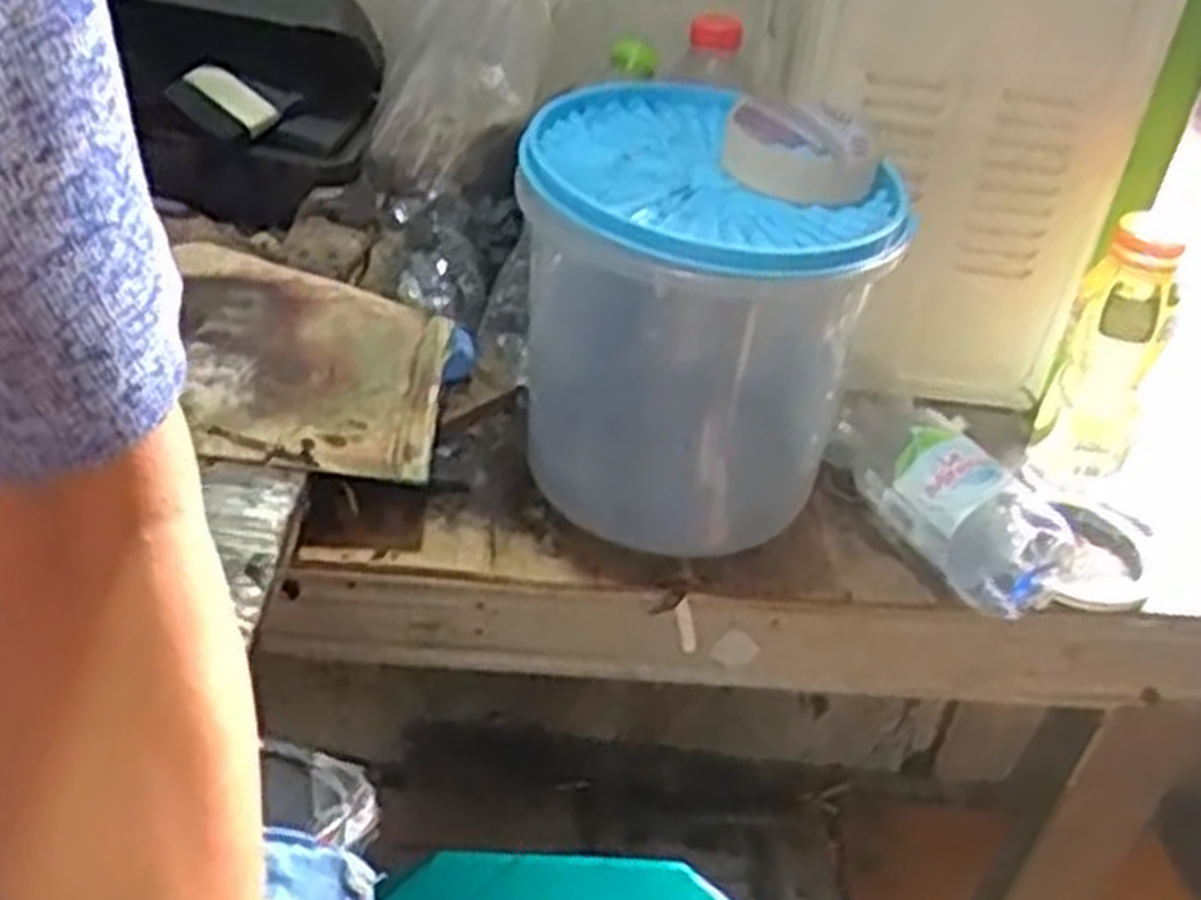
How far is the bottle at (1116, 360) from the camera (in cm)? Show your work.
Edge pixels: (1156, 211), (1065, 477)
True size: about 16.3 cm
Size in the image = sqrt((1156 - 1065)^2 + (477 - 211)^2) = 281 px
Focal length: about 1270 px
Depth = focal length * true size / size in the image = 1270 * 16.3 / 281 = 73.7 cm
